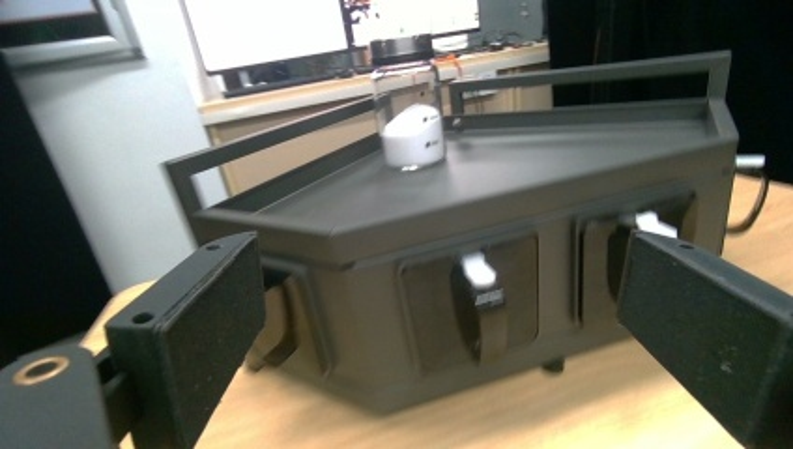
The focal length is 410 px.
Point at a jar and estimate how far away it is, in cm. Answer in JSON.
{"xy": [406, 81], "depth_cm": 29.6}
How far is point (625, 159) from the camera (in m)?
0.200
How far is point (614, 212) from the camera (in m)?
0.204
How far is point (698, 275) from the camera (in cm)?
7.6
